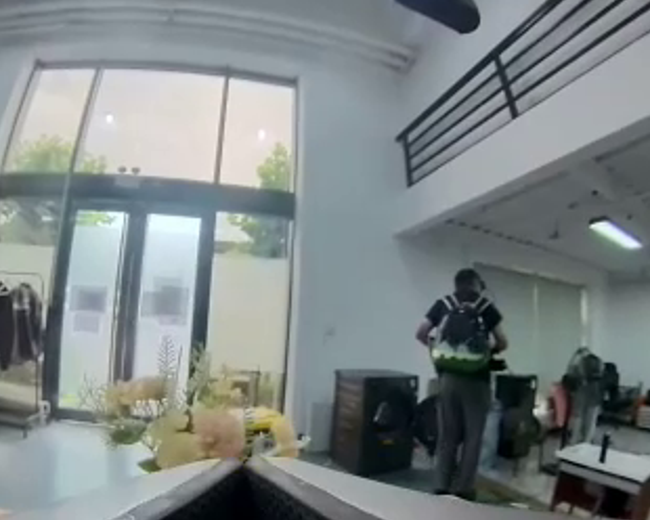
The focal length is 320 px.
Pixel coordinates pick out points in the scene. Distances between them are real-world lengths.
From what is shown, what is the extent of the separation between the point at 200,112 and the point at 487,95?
3093mm

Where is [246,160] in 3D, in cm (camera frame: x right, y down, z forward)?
(-88.0, -119.1, 361.7)

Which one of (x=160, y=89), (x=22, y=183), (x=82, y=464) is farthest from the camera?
(x=160, y=89)

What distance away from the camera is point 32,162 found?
2.615m

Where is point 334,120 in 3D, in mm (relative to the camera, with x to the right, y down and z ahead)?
(162, -1714, 3891)

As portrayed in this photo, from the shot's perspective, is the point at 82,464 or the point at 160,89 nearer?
the point at 82,464

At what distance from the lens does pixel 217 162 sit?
3.467 metres

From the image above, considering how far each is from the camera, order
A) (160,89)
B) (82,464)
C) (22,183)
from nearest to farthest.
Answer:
(82,464)
(22,183)
(160,89)

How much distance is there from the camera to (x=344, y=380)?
2742mm

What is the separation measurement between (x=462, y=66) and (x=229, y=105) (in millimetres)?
2677

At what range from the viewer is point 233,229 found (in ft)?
11.104

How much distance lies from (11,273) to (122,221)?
131.4cm

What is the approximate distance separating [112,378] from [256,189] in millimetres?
2597

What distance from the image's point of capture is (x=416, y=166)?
3.872 m

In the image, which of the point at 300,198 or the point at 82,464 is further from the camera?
the point at 300,198

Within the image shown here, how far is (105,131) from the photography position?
9.943 ft

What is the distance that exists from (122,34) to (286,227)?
3212 millimetres

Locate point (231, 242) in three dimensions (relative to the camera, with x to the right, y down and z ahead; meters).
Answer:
(-0.997, -0.209, 3.347)

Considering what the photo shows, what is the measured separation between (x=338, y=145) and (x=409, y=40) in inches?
71.17

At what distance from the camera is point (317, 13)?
367.0 centimetres

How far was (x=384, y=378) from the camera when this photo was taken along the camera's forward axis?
257.0 cm

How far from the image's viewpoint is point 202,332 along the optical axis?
3.010 meters

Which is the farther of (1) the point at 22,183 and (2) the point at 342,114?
(2) the point at 342,114
